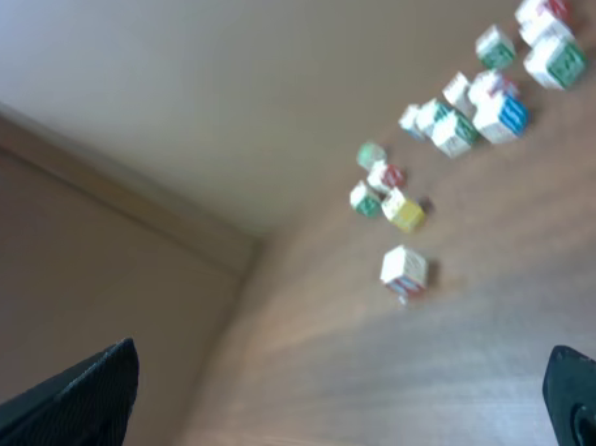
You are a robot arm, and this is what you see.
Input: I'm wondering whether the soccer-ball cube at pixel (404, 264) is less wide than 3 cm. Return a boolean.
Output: false
